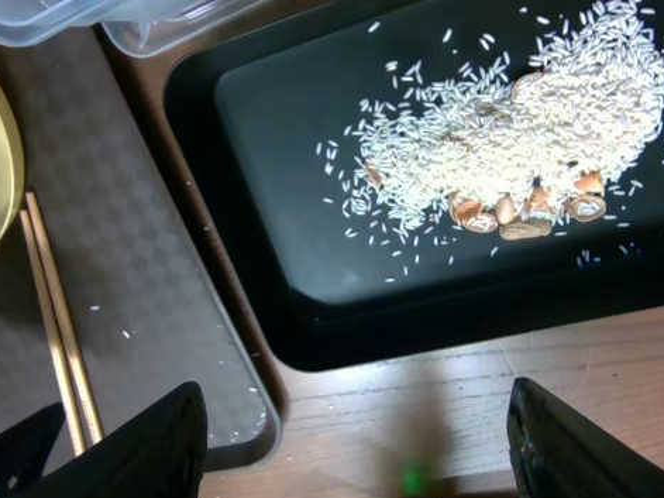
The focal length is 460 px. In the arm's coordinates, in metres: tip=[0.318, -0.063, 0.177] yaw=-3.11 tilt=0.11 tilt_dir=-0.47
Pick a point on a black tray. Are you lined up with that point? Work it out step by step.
Black tray: pixel (262, 93)
Going straight down, the gripper lands at: (381, 194)
Offset right in the image ≈ -0.068 m
Offset up in the image ≈ 0.056 m
Image right, in the arm's axes = (cos(yaw), sin(yaw)) = (cos(-3.11), sin(-3.11)) = (-1.000, -0.032)
Image up, in the arm's axes = (-sin(yaw), cos(yaw)) = (0.032, -1.000)
Move = offset right × image right + offset up × image up = -0.068 × (-1.000, -0.032) + 0.056 × (0.032, -1.000) = (0.070, -0.054) m
Target = tip + move = (0.318, -0.063) + (0.070, -0.054) = (0.388, -0.117) m
Length of the move = √(0.070² + (-0.054)²) = 0.088 m
Lined up (within 0.02 m)? 0.088 ≥ 0.02, so no
